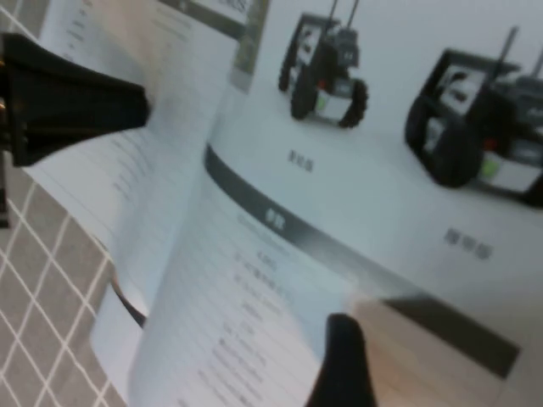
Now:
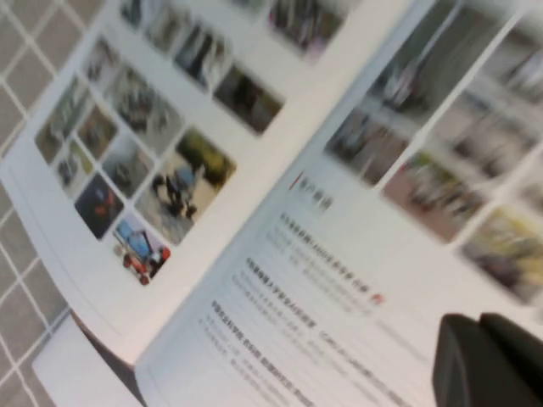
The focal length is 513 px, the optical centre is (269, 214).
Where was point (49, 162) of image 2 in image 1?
hidden
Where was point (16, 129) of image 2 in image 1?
hidden
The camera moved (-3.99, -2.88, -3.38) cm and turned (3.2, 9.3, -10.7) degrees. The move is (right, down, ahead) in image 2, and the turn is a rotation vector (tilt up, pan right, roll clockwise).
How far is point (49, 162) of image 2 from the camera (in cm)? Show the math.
Same point in image 1: hidden, so can't triangulate
Depth ≈ 33.9 cm
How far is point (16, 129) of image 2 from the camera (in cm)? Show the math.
Same point in image 1: hidden, so can't triangulate
Depth ≈ 38.9 cm
